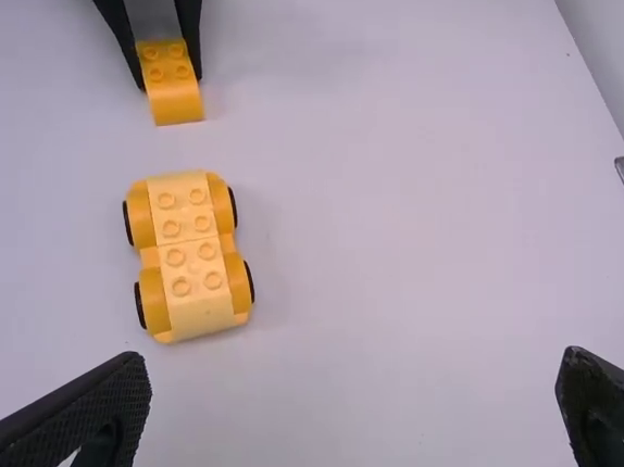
Question: Is the yellow block at (172, 88) wider than 0.01 m in width?
Answer: yes

Question: On the screen, which way vertically is the yellow block at (172, 88) from the yellow car? Up or down?
Answer: up

Question: Centring the yellow car horizontally in the frame: does it need to travel right or left?
Answer: right

Question: Would moving the yellow block at (172, 88) left or right bring it to the horizontal centre of the image?
Answer: right

